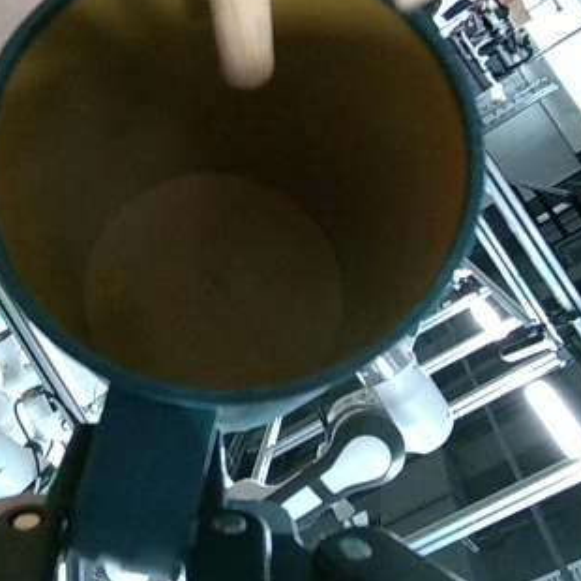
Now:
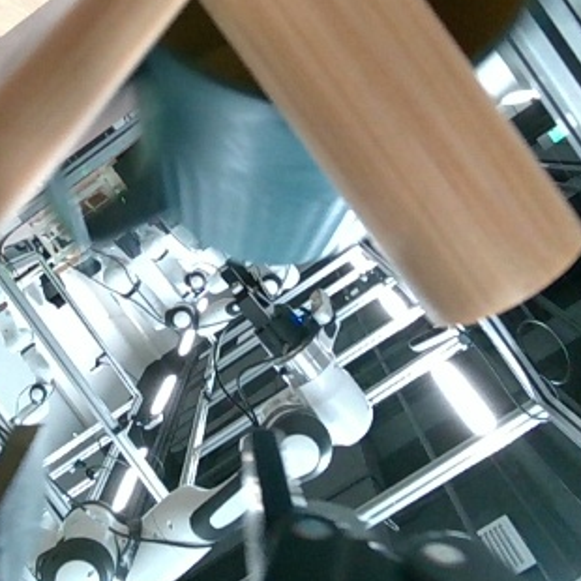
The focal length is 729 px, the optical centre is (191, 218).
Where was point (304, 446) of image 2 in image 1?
[374, 449]
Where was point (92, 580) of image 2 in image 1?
hidden
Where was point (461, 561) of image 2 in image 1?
on the gripper
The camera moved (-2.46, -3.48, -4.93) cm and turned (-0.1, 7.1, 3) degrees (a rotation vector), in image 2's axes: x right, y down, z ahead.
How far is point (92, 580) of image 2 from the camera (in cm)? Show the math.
Match in image 1: hidden, so can't triangulate
Estimated depth ~ 112.4 cm
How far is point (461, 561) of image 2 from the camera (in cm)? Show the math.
Match in image 1: it moves with the camera, so can't triangulate
Estimated depth ~ 10.5 cm
